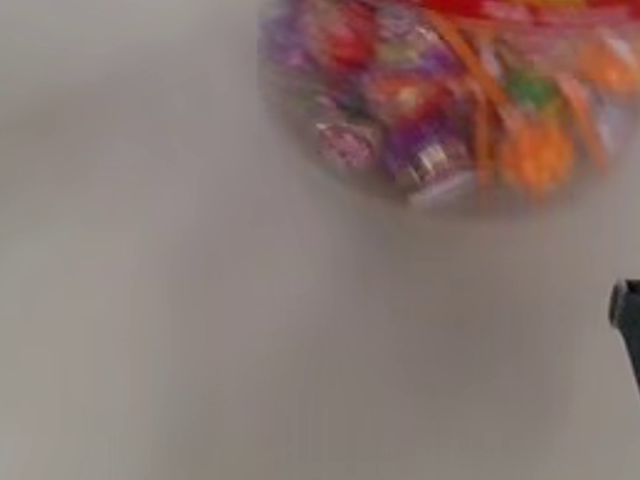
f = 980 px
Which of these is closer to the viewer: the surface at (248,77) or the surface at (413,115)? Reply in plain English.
In this photo, of the surface at (248,77) and the surface at (413,115), the one closer to the camera is the surface at (413,115).
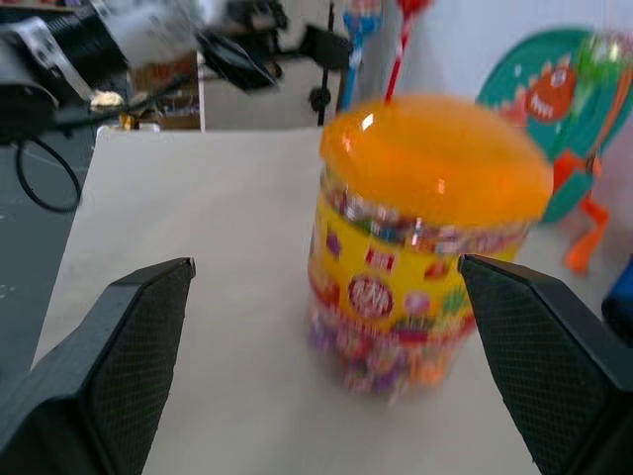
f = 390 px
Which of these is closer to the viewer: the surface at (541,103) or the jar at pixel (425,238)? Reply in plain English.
In this photo, of the surface at (541,103) and the jar at pixel (425,238), the one closer to the camera is the jar at pixel (425,238).
